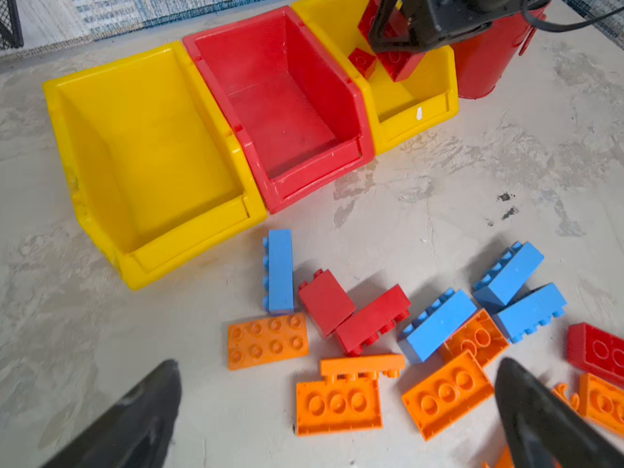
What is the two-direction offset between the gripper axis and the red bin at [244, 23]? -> Move the gripper 9.0 centimetres to the left and 8.3 centimetres up.
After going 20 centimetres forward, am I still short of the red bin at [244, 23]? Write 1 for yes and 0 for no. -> 1
